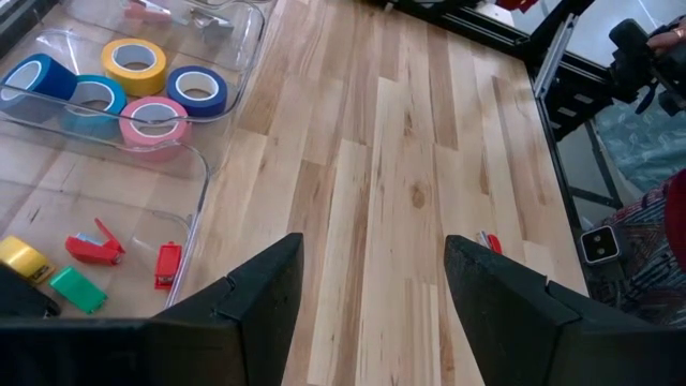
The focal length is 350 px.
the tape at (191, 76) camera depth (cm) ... 38.6
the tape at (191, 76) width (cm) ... 6.3
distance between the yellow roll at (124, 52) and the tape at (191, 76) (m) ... 0.073
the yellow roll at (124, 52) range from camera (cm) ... 37.4
